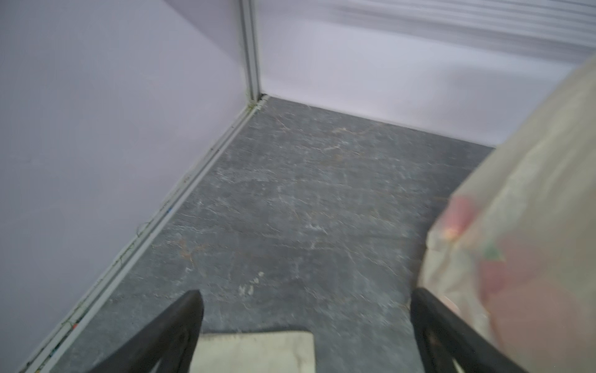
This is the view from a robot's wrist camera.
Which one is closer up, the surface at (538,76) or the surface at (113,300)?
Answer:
surface at (113,300)
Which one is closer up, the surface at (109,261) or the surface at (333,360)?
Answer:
surface at (333,360)
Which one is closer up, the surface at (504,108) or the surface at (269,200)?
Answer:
surface at (269,200)
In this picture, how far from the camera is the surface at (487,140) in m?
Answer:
0.492
